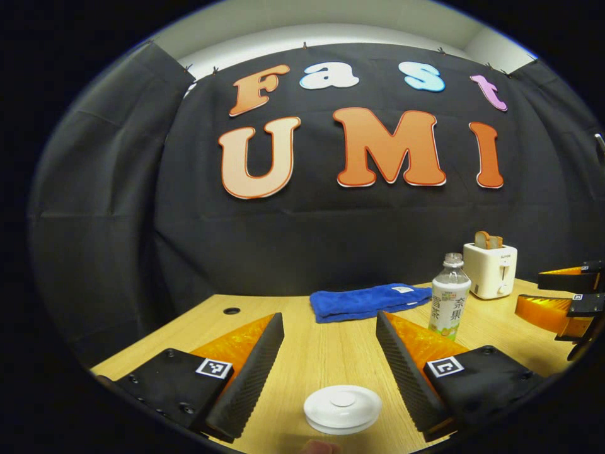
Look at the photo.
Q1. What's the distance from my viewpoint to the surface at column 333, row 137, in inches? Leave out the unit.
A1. 22.3

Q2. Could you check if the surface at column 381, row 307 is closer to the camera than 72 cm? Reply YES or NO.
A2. YES

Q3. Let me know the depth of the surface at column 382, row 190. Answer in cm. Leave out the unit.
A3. 53.6

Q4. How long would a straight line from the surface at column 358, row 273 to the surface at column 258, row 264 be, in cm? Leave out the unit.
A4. 30.7

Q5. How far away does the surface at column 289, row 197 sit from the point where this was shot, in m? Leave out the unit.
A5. 0.594

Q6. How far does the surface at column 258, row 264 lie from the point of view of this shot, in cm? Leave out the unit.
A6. 61.6

